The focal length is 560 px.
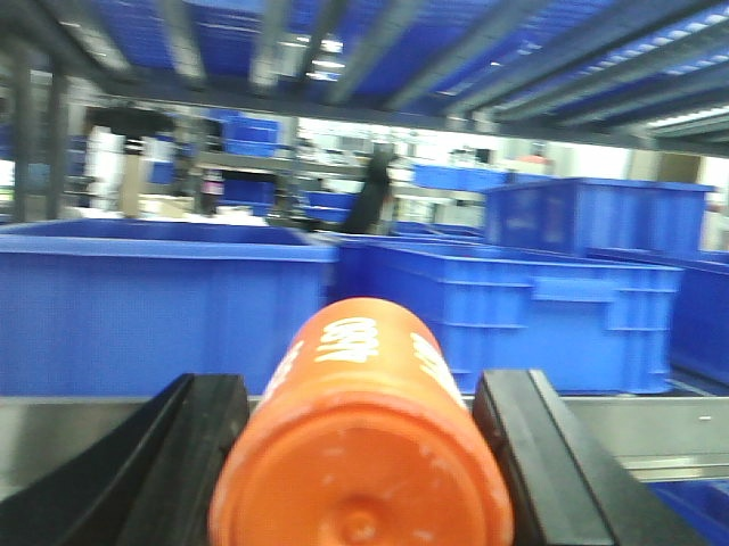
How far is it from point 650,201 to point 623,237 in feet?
0.26

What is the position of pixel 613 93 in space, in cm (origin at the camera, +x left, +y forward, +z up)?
(-60.9, 127.9, 35.4)

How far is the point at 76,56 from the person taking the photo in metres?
1.17

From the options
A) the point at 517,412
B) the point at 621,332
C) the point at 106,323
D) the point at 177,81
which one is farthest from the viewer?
the point at 177,81

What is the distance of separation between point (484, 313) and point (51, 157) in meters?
0.95

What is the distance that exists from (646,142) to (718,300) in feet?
3.28

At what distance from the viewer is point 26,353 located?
0.54 m

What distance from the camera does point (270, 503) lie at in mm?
84

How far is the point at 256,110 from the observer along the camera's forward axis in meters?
1.43

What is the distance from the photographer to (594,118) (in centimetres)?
153.1

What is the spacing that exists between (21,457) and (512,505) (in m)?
0.58

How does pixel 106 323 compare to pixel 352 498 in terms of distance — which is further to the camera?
pixel 106 323

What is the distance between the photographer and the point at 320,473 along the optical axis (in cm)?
8.5

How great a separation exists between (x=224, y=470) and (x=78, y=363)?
53.3cm

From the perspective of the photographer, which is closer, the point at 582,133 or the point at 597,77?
the point at 597,77

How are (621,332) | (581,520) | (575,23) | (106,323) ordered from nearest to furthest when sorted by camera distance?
(581,520) < (106,323) < (621,332) < (575,23)

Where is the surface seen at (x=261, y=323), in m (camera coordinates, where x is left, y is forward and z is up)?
(0.090, 0.588, -0.079)

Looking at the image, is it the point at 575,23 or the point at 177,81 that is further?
the point at 177,81

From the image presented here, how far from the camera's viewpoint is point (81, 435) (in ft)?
1.79

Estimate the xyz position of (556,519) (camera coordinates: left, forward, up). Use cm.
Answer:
(-2.8, 7.5, -3.6)

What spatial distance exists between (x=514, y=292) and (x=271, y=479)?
0.61m

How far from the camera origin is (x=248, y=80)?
1.37 meters

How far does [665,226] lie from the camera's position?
3.304 feet
